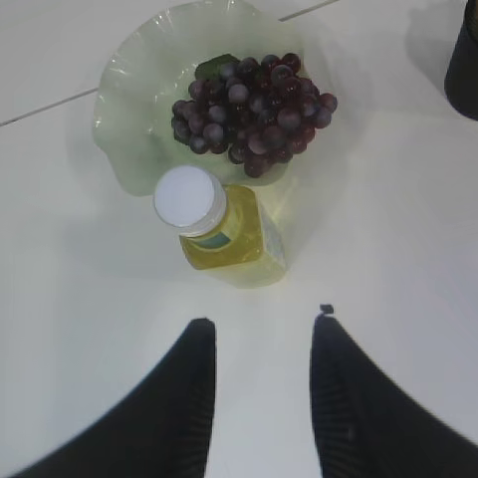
remaining fingertip advance to the bottle? Looks like 8.0 inches.
Vertically, in the gripper's view, how far is the grape at x=280, y=72 from the jaws' center line? Go 1.8 inches up.
By how much should the gripper move forward to bring its tips level with the grape at x=280, y=72? 13.2 inches along the approach axis.
Does the bottle sit on the left-hand side of the gripper in this picture? Yes or no? yes
Left or right: which way must the jaws travel to line up with the grape at x=280, y=72? Right for the grape at x=280, y=72.
